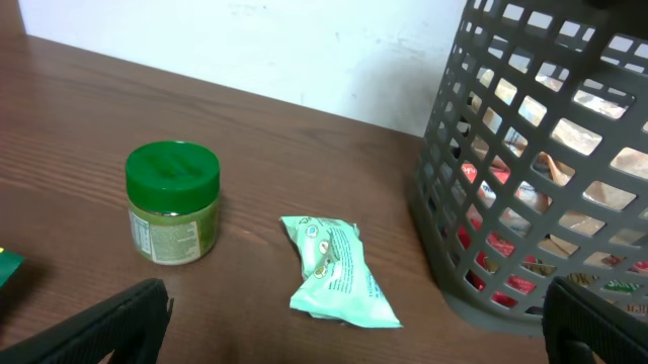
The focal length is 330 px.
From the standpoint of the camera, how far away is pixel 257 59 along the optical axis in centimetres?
56.7

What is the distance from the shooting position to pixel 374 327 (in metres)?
0.246

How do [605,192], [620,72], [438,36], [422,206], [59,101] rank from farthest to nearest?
[438,36]
[59,101]
[422,206]
[605,192]
[620,72]

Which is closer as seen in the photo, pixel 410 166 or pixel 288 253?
pixel 288 253

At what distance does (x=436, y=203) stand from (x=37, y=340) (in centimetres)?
31.5

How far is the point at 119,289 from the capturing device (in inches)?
9.52

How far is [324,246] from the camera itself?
0.276 metres

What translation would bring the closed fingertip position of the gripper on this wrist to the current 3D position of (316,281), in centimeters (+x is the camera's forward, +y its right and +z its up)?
(15.0, -0.7, -4.0)

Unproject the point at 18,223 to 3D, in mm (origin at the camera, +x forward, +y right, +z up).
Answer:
(266, -252, -34)

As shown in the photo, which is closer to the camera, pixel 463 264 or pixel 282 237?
pixel 463 264

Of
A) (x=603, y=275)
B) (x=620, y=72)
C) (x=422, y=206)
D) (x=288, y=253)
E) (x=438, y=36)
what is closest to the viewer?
(x=620, y=72)

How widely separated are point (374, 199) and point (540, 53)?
0.252 meters

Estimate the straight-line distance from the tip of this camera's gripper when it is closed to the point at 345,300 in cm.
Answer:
15.5

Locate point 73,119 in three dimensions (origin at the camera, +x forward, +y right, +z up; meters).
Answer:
(0.402, -0.313, 0.078)

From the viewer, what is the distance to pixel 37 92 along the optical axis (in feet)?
1.412

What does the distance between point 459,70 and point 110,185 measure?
0.356 meters

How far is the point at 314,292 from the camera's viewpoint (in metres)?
0.241

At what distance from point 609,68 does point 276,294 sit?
26.0 cm

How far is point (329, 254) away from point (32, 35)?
2.227 feet

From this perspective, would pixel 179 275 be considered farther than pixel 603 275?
Yes

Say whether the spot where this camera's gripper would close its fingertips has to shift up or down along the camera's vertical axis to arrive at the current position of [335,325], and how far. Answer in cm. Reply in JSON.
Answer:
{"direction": "down", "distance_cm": 8.0}

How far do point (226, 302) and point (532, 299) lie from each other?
0.743ft

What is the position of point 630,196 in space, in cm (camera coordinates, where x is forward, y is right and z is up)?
(19.3, 18.0, -0.8)

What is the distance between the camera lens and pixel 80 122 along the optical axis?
399 millimetres

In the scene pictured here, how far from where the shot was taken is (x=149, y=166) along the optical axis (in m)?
0.237

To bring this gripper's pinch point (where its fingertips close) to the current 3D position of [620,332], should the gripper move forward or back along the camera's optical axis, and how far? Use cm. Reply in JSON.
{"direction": "back", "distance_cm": 3.7}

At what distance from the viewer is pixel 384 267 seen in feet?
1.072
